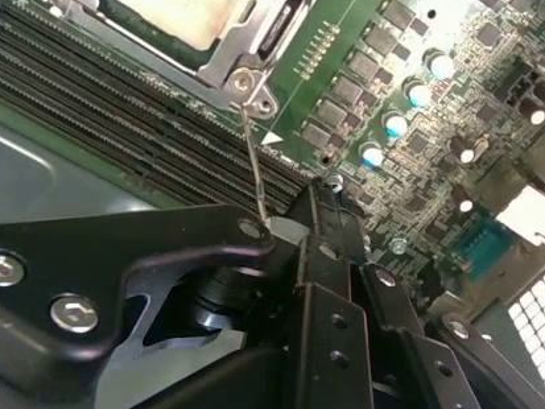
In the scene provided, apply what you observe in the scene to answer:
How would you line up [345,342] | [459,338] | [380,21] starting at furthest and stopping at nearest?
1. [380,21]
2. [459,338]
3. [345,342]

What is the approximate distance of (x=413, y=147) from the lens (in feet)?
0.684

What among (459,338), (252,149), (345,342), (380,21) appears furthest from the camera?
(252,149)

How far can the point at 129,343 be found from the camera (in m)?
0.091

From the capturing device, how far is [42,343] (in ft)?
0.209

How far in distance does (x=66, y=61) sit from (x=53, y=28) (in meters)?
0.012

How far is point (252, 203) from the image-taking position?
22.3cm

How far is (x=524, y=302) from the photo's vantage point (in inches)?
7.54

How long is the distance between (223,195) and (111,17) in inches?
3.10

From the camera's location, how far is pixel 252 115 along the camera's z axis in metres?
0.206

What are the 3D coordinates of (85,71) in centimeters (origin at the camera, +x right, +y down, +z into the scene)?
(-7.0, -4.9, 20.1)

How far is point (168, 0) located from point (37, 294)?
0.454 ft

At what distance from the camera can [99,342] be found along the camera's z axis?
67mm

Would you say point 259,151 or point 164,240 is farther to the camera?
point 259,151

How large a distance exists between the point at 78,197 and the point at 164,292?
0.438ft

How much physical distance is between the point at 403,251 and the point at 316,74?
0.281ft

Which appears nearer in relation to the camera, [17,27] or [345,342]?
[345,342]

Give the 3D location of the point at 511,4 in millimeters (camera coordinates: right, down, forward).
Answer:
(83, -69, 183)

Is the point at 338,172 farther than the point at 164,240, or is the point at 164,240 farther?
the point at 338,172

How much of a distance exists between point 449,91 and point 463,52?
0.58 inches

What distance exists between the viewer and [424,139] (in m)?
0.207

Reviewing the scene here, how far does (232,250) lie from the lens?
10.2 centimetres

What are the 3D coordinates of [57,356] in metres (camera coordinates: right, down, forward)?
(-0.026, 0.019, 0.064)
